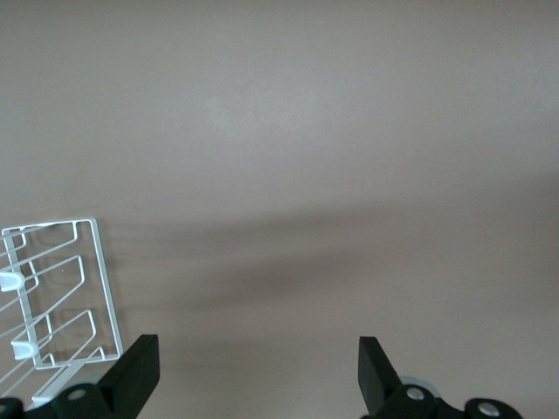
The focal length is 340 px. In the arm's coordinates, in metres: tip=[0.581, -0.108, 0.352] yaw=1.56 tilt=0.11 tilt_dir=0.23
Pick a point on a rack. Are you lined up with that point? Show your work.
Rack: pixel (62, 298)
Where the gripper would land: (269, 210)
Gap right in the picture ≈ -0.297 m
Gap up in the picture ≈ -0.110 m
Picture right, in the arm's axes = (cos(yaw), sin(yaw)) = (cos(1.56), sin(1.56)) = (0.011, 1.000)
Picture up, in the arm's axes = (-sin(yaw), cos(yaw)) = (-1.000, 0.011)
Move = gap right * picture right + gap up * picture up = -0.297 * (0.011, 1.000) + (-0.110) * (-1.000, 0.011) = (0.107, -0.298) m
Target = tip + move = (0.581, -0.108) + (0.107, -0.298) = (0.688, -0.406) m
Distance to move = sqrt(0.107^2 + (-0.298)^2) = 0.317 m
Lined up (within 0.02 m)? 0.317 >= 0.02, so no
